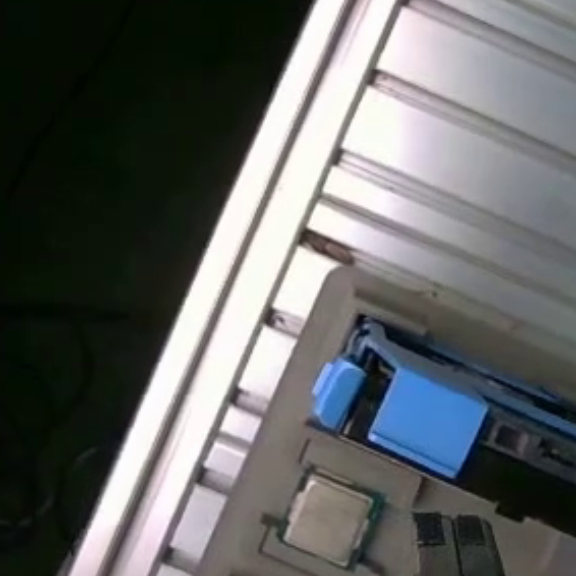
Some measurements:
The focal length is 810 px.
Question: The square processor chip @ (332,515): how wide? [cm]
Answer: My estimate is 3.4 centimeters.

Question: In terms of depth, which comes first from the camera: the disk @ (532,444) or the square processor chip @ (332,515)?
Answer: the disk

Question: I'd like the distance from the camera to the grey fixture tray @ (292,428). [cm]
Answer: Roughly 35.8 centimeters from the viewpoint.

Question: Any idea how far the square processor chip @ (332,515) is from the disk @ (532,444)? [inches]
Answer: roughly 6.4 inches

